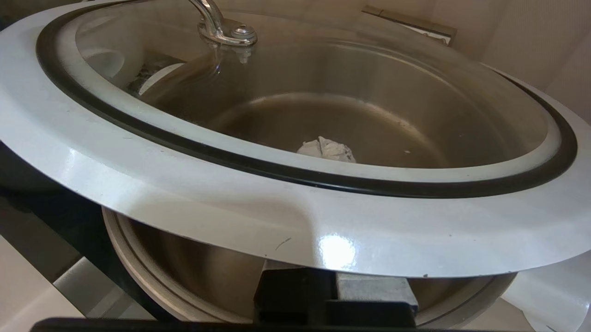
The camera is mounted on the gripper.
The spot at (39, 242) lies at roughly 30.4 cm from the camera.
Of the spot at (515, 59) and the spot at (560, 309), the camera is closer to the spot at (560, 309).
Seen from the camera, the spot at (539, 288) lies at a depth of 17.9 cm.
The estimated depth of the spot at (491, 50) from the camera is 34.4 cm.
The photo places the spot at (135, 252) at a depth of 15.2 cm.
The spot at (576, 103) lies at roughly 32.6 cm from the camera.
The distance from the spot at (39, 242) to the spot at (539, 288) is 43.2 cm.
